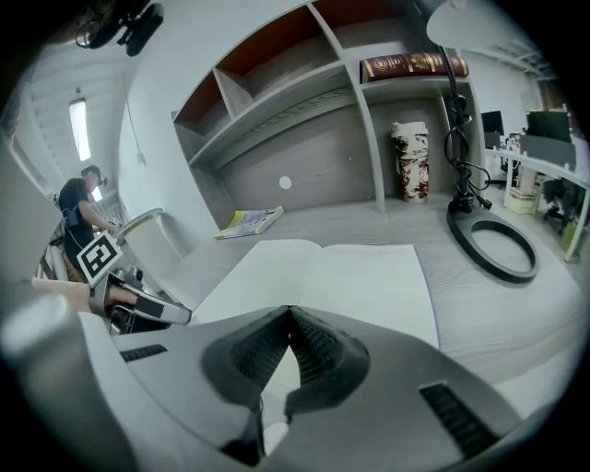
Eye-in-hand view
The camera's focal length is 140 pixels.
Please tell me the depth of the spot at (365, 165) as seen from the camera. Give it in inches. The depth is 13.8 inches.
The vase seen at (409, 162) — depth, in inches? I'd estimate 9.2 inches.
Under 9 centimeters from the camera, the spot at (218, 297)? no
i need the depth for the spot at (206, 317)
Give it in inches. 7.2 inches or so.
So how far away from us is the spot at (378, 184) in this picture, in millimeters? Its depth is about 262 millimeters.
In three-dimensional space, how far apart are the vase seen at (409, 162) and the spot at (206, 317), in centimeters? I'd say 50.2 centimeters.
